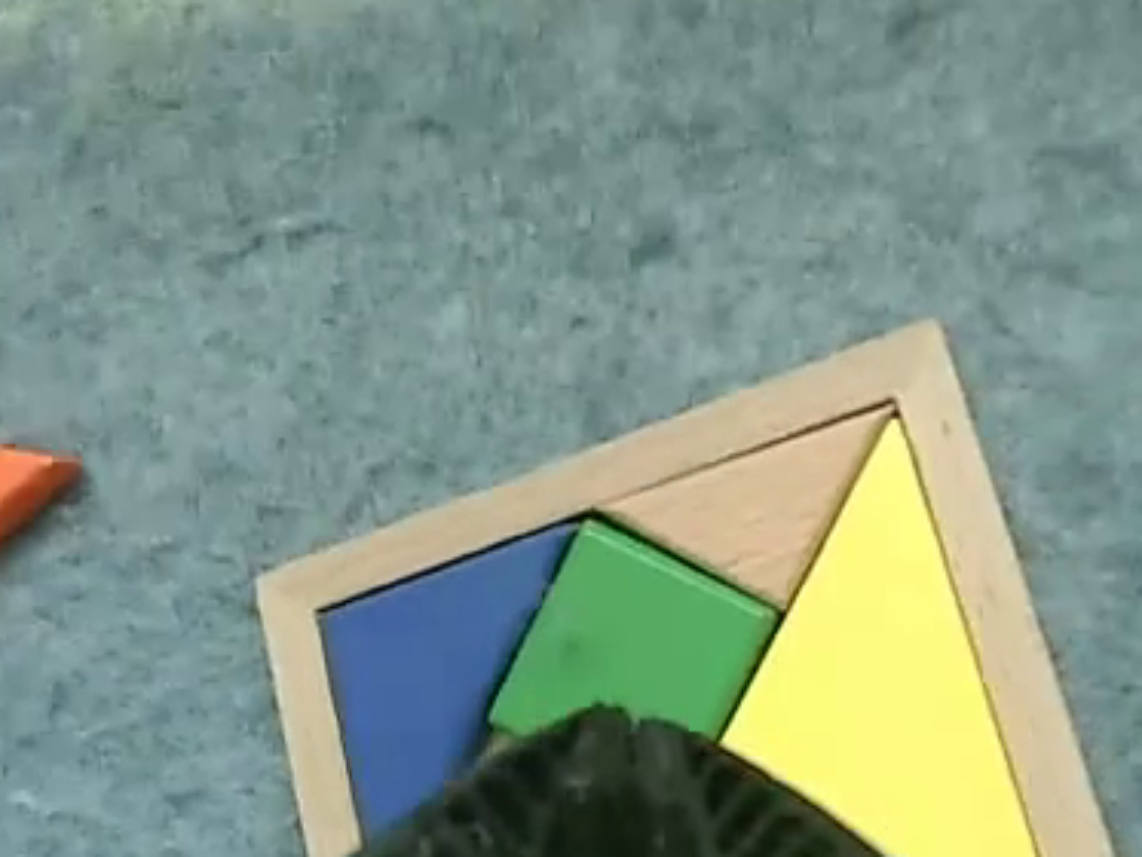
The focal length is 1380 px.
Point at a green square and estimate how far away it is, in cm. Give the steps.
Location: (626, 628)
Edges: (531, 618), (729, 715)
Span in pixels = sqrt((729 - 531)^2 + (715 - 618)^2) = 220 px
True span: about 3.5 cm
Depth = focal length * true span / span in pixels = 1380 * 3.5 / 220 = 22.0 cm
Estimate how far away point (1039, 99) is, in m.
0.211
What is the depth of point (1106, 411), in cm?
20.1
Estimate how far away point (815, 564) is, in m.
0.201
